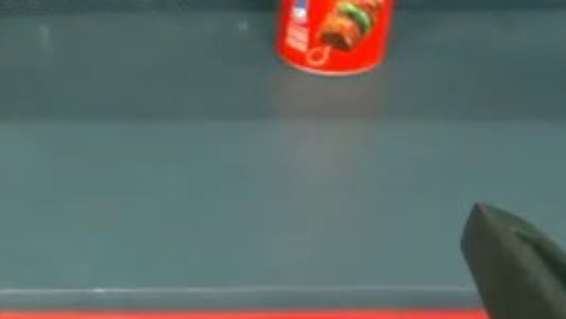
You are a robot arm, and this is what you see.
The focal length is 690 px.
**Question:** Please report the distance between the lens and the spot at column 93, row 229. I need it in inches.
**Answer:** 12.1 inches.

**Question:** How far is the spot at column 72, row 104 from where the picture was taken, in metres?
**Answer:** 0.405 metres.

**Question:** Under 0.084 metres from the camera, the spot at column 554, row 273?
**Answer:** No.

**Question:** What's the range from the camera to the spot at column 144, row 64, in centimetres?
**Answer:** 45.5 centimetres.

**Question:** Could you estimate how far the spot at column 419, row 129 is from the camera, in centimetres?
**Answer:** 41.3 centimetres.

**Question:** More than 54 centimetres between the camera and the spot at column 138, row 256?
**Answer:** No.

